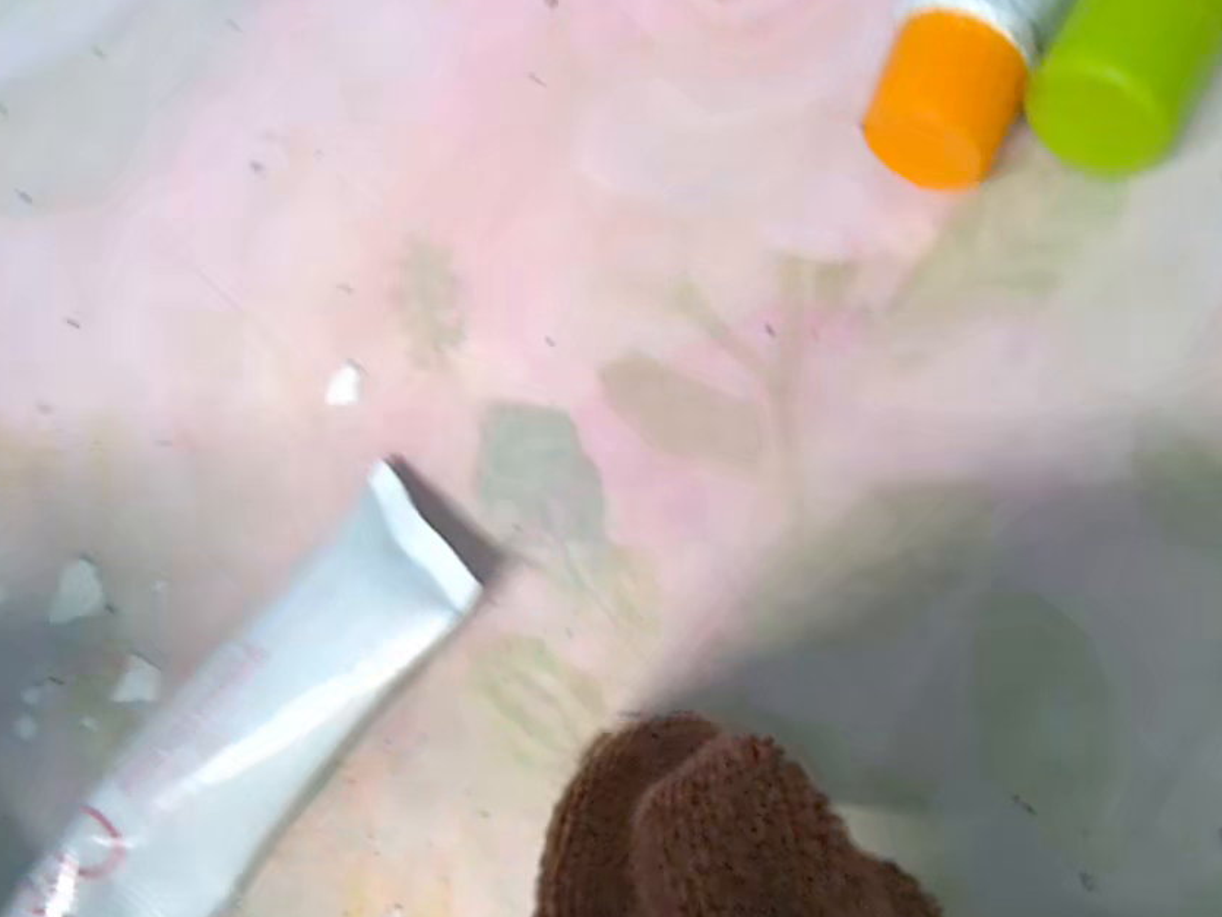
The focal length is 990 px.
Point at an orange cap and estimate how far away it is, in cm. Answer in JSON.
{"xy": [950, 84], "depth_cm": 19.1}
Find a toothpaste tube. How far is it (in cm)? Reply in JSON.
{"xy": [211, 784], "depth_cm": 23.2}
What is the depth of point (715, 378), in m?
0.225
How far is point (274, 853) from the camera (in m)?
0.247
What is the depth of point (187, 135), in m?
0.299
